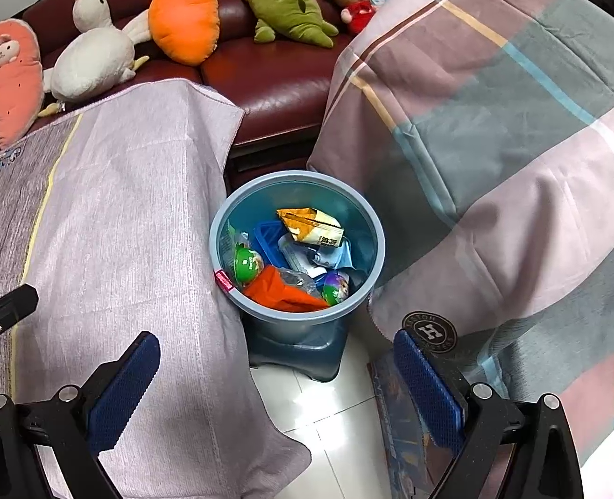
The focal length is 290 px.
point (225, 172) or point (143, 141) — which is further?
point (225, 172)

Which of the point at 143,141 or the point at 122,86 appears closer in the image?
the point at 143,141

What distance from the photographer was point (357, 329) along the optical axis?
74.7 cm

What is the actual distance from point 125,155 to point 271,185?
0.237m

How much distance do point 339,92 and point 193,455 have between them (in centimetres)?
51.4

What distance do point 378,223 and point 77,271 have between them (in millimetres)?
397

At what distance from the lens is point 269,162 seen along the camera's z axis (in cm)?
72.8

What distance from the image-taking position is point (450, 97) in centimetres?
29.6

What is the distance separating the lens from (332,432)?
0.606 meters

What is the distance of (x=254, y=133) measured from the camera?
1.991 ft

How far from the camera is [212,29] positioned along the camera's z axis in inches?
27.11

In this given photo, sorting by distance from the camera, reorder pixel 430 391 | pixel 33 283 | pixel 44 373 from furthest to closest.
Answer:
1. pixel 33 283
2. pixel 44 373
3. pixel 430 391

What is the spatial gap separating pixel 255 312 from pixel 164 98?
1.422ft

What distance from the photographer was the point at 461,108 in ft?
0.939

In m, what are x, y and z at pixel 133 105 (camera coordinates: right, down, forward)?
(-0.329, -0.284, 0.434)

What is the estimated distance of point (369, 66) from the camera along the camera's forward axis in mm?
370

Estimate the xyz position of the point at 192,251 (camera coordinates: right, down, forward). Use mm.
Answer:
(-123, 2, 291)

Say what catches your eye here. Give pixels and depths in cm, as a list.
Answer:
- sofa (280, 77): 63.0 cm
- bin (297, 235): 39.9 cm
- cloth-covered counter (117, 231): 29.1 cm
- floor (327, 440): 59.5 cm
